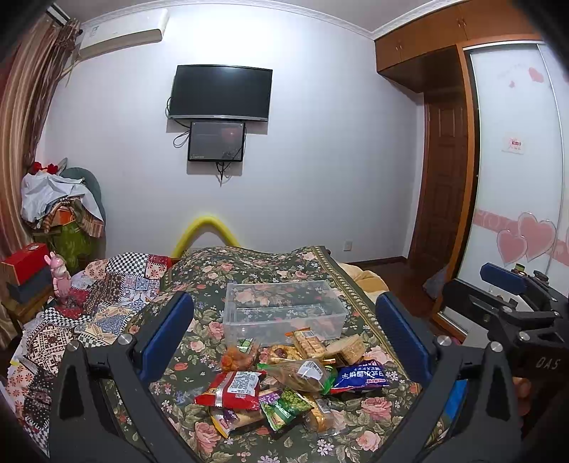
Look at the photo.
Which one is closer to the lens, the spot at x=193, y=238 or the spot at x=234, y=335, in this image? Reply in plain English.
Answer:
Between the spot at x=193, y=238 and the spot at x=234, y=335, the one that comes first in depth is the spot at x=234, y=335.
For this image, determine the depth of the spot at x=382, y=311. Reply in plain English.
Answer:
The photo places the spot at x=382, y=311 at a depth of 0.10 m.
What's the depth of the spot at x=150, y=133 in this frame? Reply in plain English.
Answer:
The spot at x=150, y=133 has a depth from the camera of 1.26 m.
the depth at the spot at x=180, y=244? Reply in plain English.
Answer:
In this image, the depth of the spot at x=180, y=244 is roughly 1.53 m.
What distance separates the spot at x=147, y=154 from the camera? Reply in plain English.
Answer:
The spot at x=147, y=154 appears at a camera distance of 1.31 m.
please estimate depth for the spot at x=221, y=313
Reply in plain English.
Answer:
The z-distance from the camera to the spot at x=221, y=313 is 0.51 m.
